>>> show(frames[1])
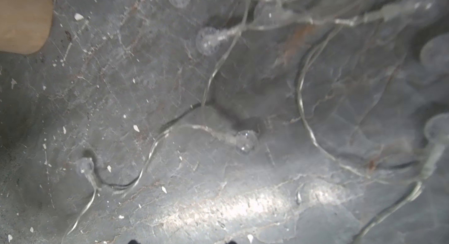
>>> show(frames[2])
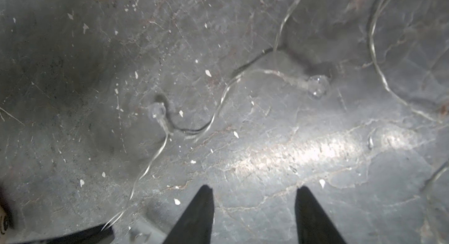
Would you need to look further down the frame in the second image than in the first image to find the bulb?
no
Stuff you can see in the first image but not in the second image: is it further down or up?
up
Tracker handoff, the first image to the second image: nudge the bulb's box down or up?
up
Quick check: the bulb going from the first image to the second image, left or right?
right
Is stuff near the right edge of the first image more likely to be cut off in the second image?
yes
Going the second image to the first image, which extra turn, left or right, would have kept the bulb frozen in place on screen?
left
